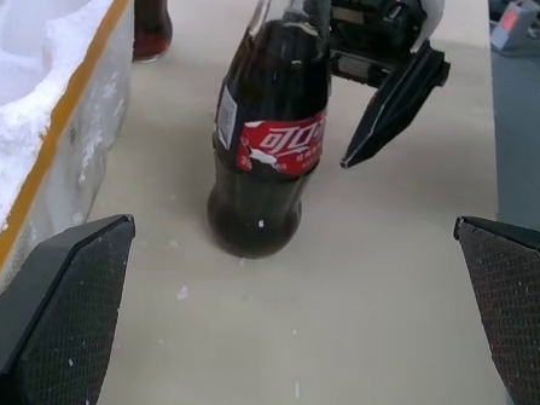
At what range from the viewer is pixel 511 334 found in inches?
3.33

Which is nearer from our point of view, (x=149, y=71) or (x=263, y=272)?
(x=263, y=272)

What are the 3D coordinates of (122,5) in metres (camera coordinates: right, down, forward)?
(-0.086, -0.115, 0.274)

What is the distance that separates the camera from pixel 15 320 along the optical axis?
0.06 metres

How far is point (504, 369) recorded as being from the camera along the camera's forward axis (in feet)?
0.29

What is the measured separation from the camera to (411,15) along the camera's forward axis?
0.806 feet

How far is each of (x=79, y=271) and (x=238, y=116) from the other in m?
0.15

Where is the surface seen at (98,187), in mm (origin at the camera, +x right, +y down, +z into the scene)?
(-106, -9, 291)

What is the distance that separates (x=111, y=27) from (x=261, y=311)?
0.581ft

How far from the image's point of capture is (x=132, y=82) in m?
0.36

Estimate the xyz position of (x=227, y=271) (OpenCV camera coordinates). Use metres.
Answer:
(-0.024, 0.039, 0.274)

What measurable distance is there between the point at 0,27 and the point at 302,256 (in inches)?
8.56

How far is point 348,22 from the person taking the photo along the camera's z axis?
0.25 metres

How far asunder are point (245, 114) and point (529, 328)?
0.15m

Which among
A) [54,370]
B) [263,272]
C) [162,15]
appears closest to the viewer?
[54,370]

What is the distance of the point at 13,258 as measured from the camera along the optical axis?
176 mm

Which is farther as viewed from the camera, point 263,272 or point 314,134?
point 263,272

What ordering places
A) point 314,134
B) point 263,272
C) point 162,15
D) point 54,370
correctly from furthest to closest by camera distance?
point 162,15, point 263,272, point 314,134, point 54,370

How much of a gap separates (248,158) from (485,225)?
0.452 ft

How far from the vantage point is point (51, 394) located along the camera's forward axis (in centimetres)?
6.2

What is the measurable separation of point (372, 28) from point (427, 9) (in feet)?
0.10

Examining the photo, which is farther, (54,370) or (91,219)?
(91,219)

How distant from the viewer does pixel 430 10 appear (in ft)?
0.82
